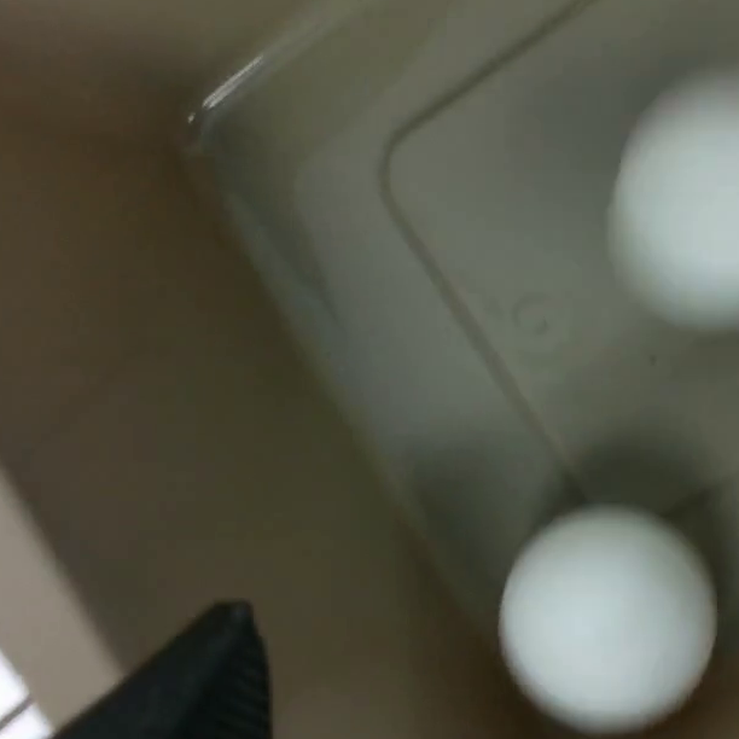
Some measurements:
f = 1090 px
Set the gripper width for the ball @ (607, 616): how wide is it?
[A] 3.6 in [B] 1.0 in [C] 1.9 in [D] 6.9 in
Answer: [C] 1.9 in
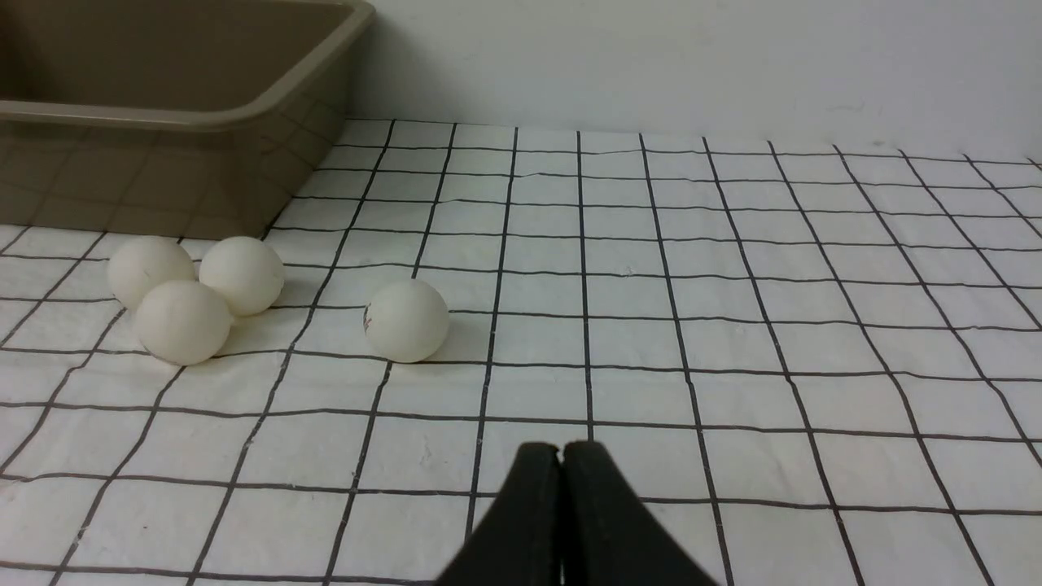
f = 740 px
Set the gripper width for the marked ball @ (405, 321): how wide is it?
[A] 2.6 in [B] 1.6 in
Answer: [B] 1.6 in
